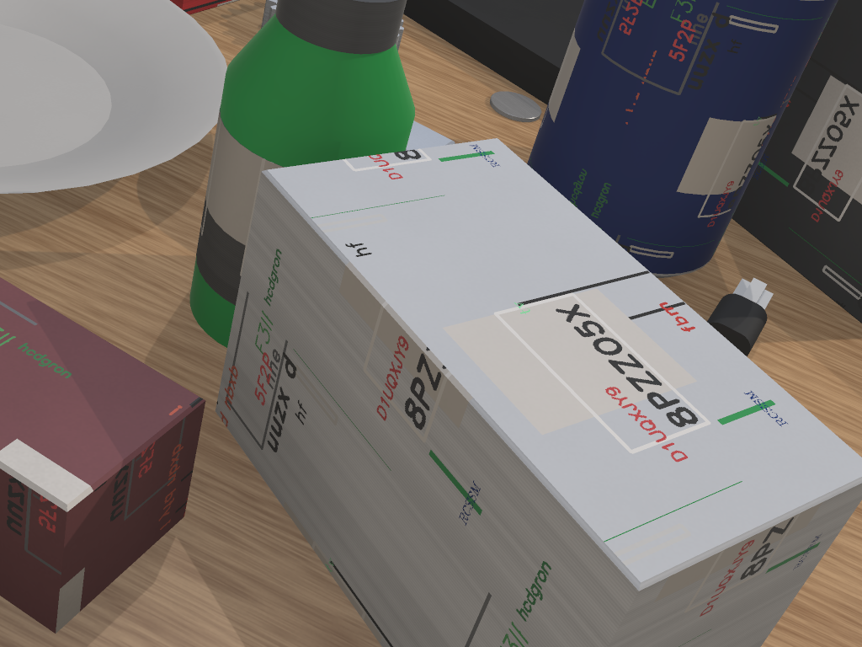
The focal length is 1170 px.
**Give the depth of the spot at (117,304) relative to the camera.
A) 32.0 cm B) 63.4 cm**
A

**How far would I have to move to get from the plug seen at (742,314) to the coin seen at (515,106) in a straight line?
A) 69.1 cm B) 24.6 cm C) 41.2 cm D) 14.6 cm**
D

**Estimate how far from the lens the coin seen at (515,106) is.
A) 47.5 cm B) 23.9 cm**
A

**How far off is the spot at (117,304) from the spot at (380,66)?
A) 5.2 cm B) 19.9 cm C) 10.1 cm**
C

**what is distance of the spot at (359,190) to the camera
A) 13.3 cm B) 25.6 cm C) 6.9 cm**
B

